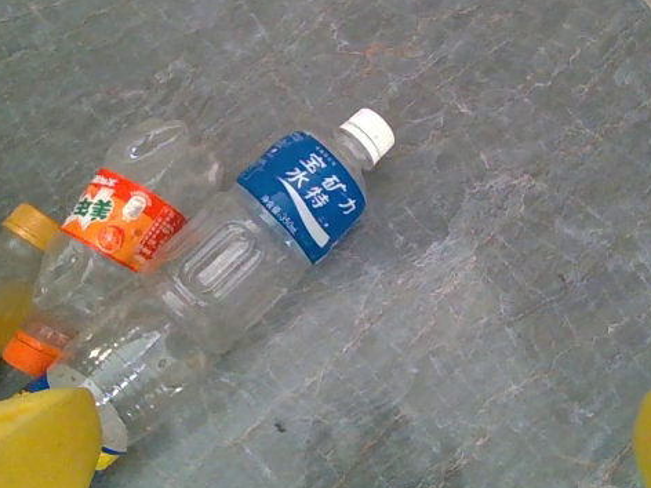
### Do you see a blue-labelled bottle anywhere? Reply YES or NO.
YES.

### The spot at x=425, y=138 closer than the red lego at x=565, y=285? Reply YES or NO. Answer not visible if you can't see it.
not visible

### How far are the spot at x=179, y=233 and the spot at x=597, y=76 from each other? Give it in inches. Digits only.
11.7

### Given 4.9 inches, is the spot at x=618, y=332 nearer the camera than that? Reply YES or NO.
NO.

